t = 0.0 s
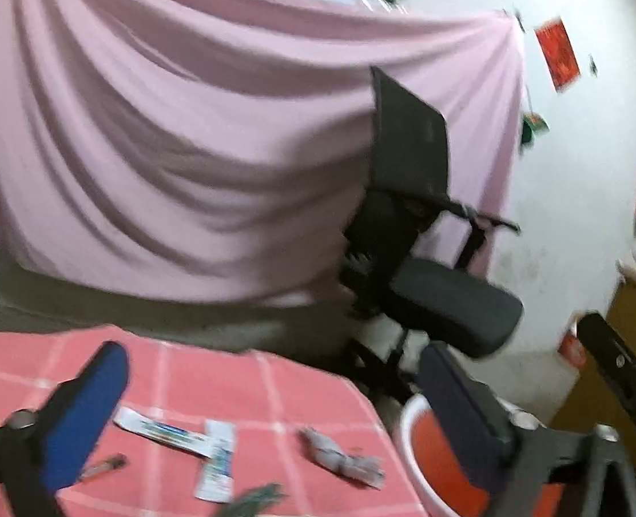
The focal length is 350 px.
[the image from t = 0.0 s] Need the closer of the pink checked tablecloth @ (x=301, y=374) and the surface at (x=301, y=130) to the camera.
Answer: The pink checked tablecloth @ (x=301, y=374) is the nearer one.
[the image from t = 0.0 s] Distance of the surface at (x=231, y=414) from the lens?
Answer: It's about 0.280 meters away.
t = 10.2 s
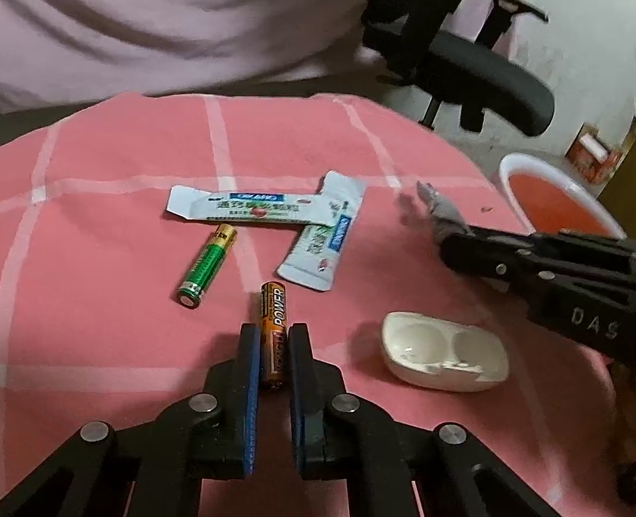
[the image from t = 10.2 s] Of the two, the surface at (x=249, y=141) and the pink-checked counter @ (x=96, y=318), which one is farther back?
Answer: the surface at (x=249, y=141)
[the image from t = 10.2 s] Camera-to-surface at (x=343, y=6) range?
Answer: The camera is 0.771 meters from the surface at (x=343, y=6).
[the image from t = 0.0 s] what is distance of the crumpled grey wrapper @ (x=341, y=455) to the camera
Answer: I'd say 0.257 meters.
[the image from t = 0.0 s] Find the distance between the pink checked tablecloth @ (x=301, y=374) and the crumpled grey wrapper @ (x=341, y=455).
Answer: 0.120 meters or so.
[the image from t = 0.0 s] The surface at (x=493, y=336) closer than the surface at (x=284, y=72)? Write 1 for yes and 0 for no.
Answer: 1
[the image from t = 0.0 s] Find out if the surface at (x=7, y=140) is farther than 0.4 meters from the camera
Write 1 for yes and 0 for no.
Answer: 1
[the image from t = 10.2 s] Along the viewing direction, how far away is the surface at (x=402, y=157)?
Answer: Its depth is about 0.237 meters.
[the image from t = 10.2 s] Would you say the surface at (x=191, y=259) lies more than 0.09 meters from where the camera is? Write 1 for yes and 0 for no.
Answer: 1
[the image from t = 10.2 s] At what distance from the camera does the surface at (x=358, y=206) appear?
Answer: The depth is 0.192 meters.
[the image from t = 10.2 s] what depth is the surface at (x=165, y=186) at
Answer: That's 0.163 meters.
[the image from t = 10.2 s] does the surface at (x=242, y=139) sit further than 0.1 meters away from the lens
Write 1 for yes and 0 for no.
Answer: 1
